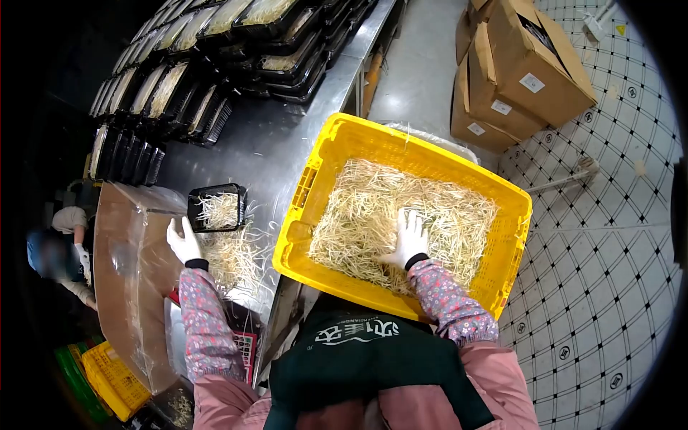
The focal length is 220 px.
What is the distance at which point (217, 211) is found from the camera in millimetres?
527

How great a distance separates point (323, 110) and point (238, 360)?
2.129 ft

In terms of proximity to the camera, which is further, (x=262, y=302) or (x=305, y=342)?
(x=262, y=302)

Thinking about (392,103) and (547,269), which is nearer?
(547,269)

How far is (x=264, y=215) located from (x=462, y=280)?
596mm

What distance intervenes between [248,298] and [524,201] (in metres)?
0.82

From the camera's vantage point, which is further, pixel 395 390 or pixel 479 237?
pixel 479 237

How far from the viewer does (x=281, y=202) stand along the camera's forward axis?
554 millimetres

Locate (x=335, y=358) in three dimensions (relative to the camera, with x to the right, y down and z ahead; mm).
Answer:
(-23, 195, 247)

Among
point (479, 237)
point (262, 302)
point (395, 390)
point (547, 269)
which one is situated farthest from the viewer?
point (547, 269)

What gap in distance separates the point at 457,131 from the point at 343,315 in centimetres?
139.5

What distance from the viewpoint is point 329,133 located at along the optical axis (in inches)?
19.16

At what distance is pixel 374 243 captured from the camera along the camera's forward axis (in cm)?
60.3

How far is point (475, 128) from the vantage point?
46.07 inches

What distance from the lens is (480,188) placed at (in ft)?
1.78

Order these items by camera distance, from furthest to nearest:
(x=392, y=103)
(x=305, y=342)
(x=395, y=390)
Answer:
1. (x=392, y=103)
2. (x=305, y=342)
3. (x=395, y=390)

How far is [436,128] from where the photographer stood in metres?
1.40

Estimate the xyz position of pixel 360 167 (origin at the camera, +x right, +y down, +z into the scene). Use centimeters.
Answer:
(2.5, -15.0, 72.5)

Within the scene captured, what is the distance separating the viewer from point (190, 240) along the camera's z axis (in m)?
0.39

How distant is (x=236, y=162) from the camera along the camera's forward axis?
568mm

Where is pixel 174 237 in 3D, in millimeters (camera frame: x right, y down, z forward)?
(-417, 59, 389)

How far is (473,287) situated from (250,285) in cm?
65.6

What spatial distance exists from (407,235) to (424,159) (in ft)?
0.65
